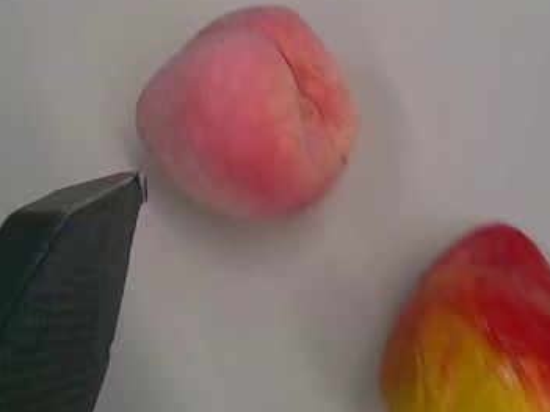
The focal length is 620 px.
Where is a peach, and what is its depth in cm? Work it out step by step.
Pixel: (246, 119)
Edge pixels: (186, 45), (322, 193)
Span in the image = √((322 − 186)² + (193 − 45)²) = 201 px
Actual span ≈ 5.8 cm
Depth = focal length × actual span ÷ span in the image = 620 × 5.8 ÷ 201 = 17.9 cm
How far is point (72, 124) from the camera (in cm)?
22.1
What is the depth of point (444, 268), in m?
0.177
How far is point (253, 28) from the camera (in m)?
0.183
